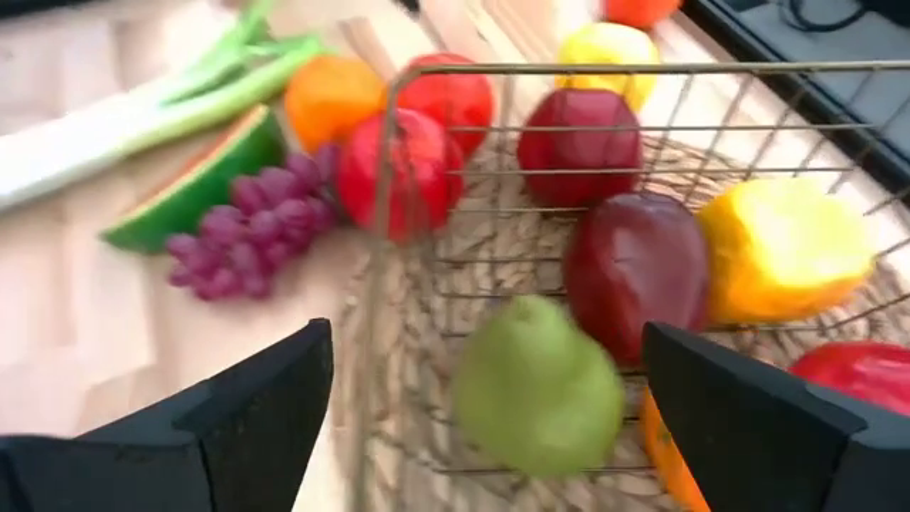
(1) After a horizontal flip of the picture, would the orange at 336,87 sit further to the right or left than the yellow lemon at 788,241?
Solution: Right.
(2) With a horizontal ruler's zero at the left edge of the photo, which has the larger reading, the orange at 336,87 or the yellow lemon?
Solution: The yellow lemon.
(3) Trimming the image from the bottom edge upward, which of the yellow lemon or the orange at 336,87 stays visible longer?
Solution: The orange.
